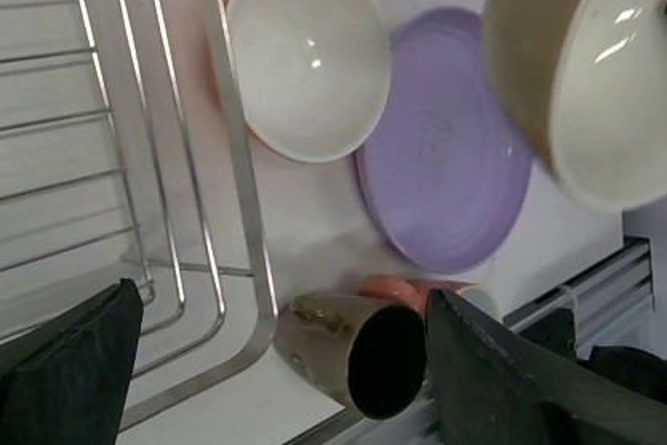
Question: Is it the lilac plate at (443, 164) or the dish rack at (7, 156) that is farther from the gripper's fingertips?
Answer: the lilac plate

Question: Is the beige bowl at (621, 108) or the white bowl at (309, 34) located farther from the gripper's fingertips?
Answer: the white bowl

